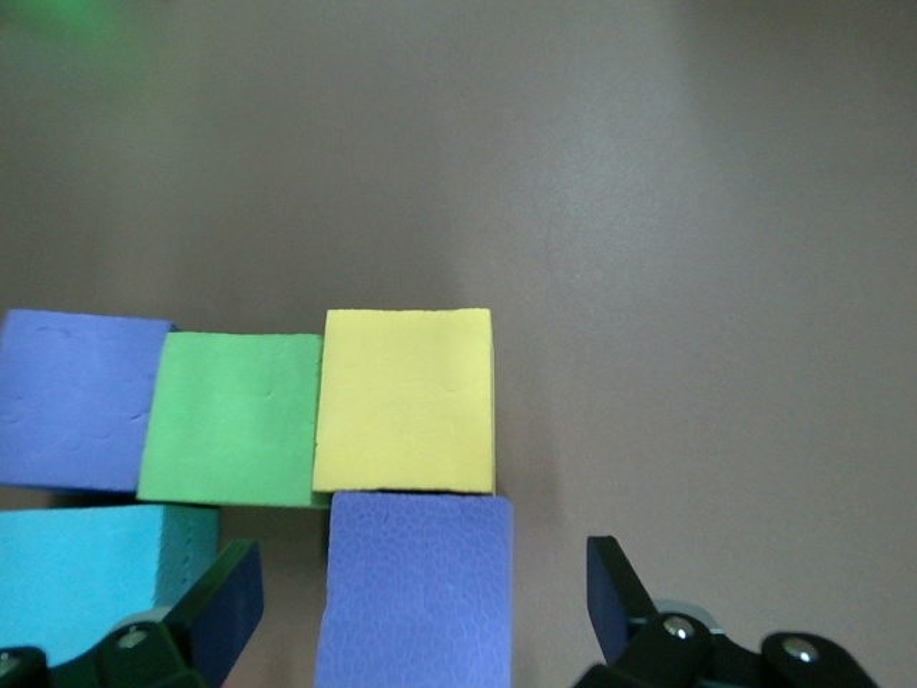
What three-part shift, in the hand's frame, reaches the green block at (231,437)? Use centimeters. 6.5 to the left, 2.7 up, 2.1 forward
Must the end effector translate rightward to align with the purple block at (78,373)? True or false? False.
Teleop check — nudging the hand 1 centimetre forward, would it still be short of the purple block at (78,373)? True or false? True.
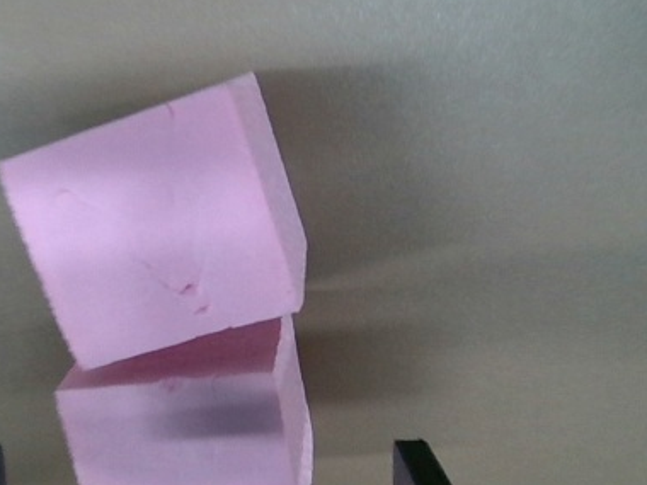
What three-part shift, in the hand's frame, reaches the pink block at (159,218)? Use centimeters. 1.0 to the left, 5.7 up, 0.8 forward
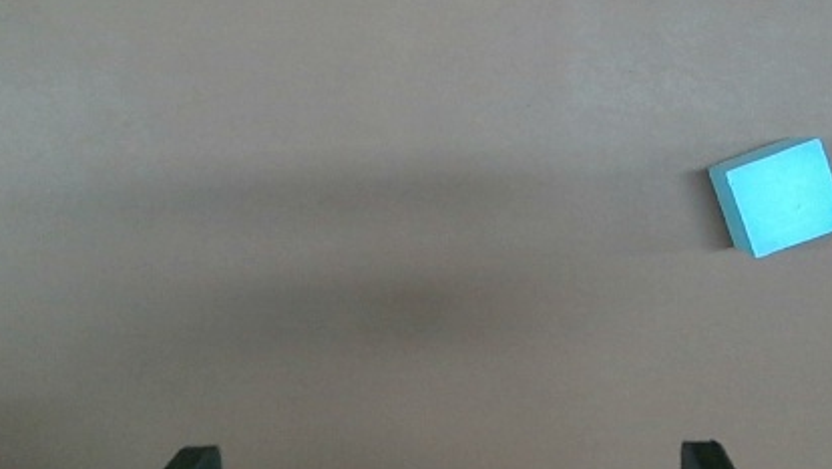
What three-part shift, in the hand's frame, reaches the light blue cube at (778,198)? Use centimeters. 18.4 to the right, 0.6 up, 32.2 forward
